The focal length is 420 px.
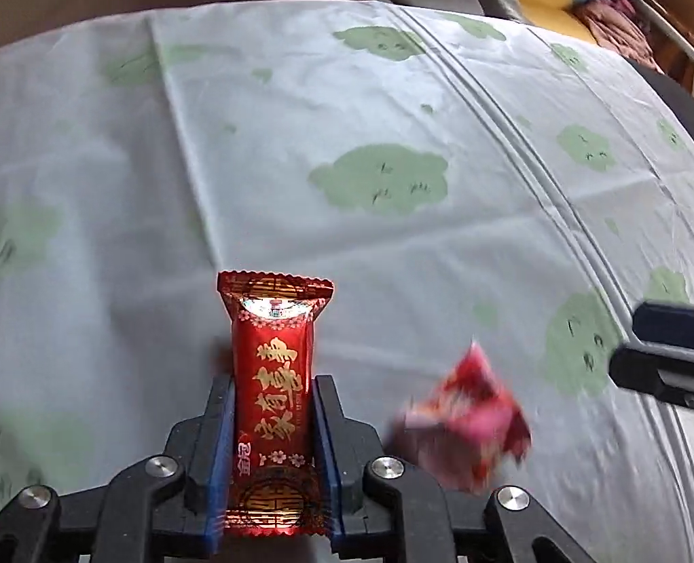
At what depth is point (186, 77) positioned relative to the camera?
197 millimetres

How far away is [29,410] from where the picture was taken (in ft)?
0.346

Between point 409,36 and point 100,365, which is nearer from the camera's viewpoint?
point 100,365

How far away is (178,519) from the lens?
0.061m

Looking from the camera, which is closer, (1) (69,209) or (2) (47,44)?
(1) (69,209)

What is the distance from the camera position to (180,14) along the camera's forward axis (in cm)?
23.2

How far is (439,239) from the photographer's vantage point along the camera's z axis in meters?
0.177

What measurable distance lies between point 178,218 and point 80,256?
4.3 cm

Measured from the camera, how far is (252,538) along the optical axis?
4.20 inches

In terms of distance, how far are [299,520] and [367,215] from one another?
0.397 ft

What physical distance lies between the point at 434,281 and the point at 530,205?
0.084 meters

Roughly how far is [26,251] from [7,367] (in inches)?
1.97

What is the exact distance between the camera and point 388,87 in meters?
0.226

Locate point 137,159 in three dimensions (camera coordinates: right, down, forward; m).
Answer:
(-0.092, -0.056, 0.164)

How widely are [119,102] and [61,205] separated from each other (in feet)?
0.235

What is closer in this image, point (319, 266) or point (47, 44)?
point (319, 266)

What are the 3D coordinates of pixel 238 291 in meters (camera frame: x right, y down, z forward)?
(-0.031, 0.003, 0.119)

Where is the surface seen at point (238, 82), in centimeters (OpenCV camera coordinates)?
(-5.5, -10.8, 20.2)

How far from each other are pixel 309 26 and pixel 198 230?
0.184m

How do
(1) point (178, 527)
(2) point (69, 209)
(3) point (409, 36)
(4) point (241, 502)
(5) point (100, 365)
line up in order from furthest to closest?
(3) point (409, 36)
(2) point (69, 209)
(5) point (100, 365)
(4) point (241, 502)
(1) point (178, 527)

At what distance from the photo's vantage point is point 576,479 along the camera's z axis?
13.8 cm

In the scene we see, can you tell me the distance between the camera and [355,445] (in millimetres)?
86

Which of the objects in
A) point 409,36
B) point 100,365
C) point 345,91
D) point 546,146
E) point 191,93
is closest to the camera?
point 100,365
